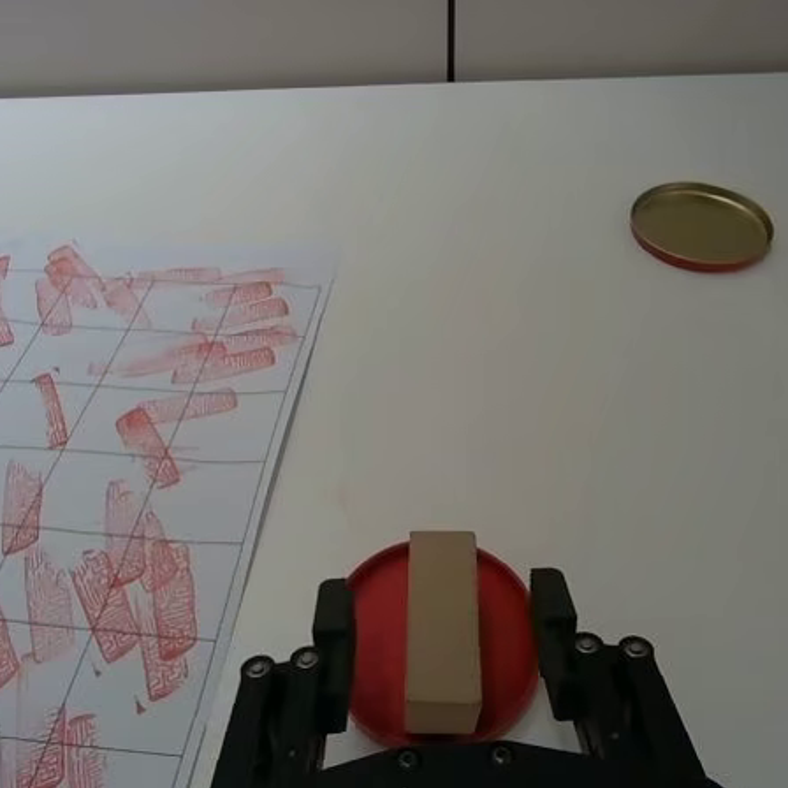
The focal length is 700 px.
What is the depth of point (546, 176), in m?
0.363
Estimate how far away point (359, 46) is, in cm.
41.2
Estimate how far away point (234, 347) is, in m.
0.292
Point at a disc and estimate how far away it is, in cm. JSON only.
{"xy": [372, 637], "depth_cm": 18.5}
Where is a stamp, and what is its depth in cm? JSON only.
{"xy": [444, 630], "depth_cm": 16.3}
